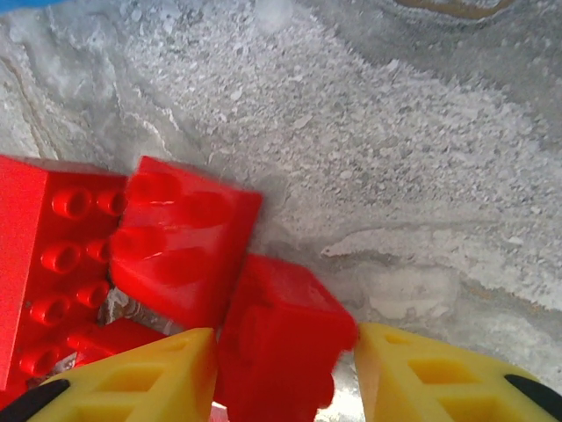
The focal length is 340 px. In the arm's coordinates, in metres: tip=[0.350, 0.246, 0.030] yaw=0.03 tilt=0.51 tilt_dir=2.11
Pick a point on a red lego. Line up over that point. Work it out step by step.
Red lego: at (277, 299)
Where the gripper would land: (286, 341)
Gap right in the picture: about 0.004 m
Gap up in the picture: about 0.017 m
Picture right, in the arm's axes = (cos(yaw), sin(yaw)) = (cos(0.03), sin(0.03)) = (1.000, 0.030)
Picture up, in the arm's axes = (-sin(yaw), cos(yaw)) = (-0.030, 1.000)
Move = gap right * picture right + gap up * picture up = 0.004 * (1.000, 0.030) + 0.017 * (-0.030, 1.000) = (0.003, 0.017) m
Target = tip + move = (0.350, 0.246) + (0.003, 0.017) = (0.353, 0.263) m
Length of the move = sqrt(0.003^2 + 0.017^2) = 0.017 m
Lined up before moving (within 0.02 m)? 0.017 < 0.02, so yes
